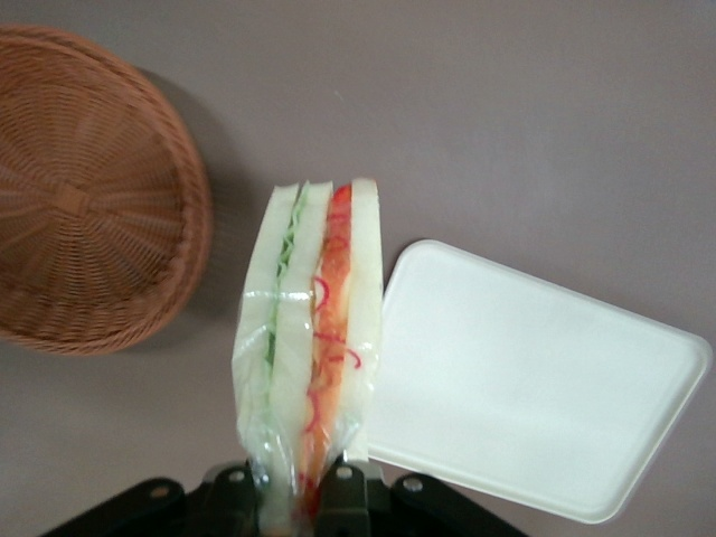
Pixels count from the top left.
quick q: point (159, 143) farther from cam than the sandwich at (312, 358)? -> Yes
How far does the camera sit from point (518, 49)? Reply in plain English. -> It's about 41.5 centimetres away.
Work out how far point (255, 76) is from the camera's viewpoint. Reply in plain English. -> Somewhere near 41.6 centimetres.
